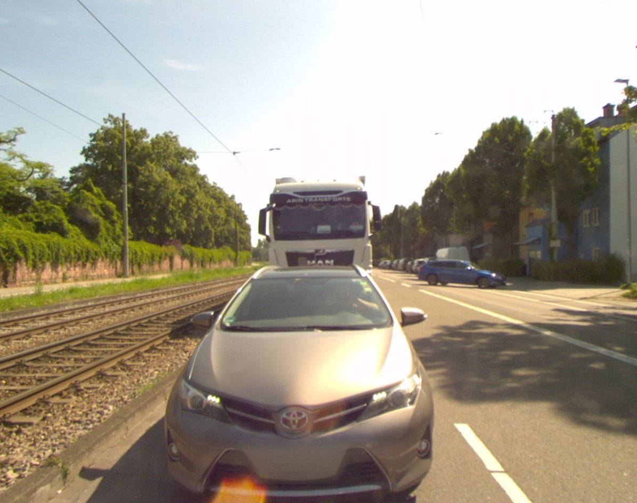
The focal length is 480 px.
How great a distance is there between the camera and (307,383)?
300 centimetres

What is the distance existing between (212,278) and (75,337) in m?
24.0

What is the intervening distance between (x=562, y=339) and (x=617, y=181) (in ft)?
86.9

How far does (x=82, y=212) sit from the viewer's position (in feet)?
99.4

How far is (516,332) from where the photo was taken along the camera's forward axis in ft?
32.9

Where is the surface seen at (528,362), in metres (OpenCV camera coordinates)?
(3.19, 1.68, 7.23)

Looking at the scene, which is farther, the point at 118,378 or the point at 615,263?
the point at 615,263

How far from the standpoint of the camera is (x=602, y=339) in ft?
30.1

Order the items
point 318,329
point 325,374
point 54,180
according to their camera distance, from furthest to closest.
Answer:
point 54,180 > point 318,329 > point 325,374

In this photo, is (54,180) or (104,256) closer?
(104,256)

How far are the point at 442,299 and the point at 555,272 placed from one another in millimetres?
16338

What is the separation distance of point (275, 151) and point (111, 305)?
8.15m

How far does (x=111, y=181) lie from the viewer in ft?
182

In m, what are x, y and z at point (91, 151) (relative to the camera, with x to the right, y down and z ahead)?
(-25.68, -11.29, 55.90)

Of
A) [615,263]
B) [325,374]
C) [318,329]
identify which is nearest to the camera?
[325,374]

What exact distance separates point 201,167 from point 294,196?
187 feet

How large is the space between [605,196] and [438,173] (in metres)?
33.0

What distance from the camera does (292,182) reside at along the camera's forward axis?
12932 mm

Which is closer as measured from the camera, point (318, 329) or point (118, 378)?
point (318, 329)

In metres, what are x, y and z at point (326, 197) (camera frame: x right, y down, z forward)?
(0.20, -1.28, 11.65)

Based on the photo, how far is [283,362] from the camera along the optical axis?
11.0 feet

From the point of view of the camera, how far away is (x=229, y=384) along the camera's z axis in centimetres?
312

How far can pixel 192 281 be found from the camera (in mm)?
29739
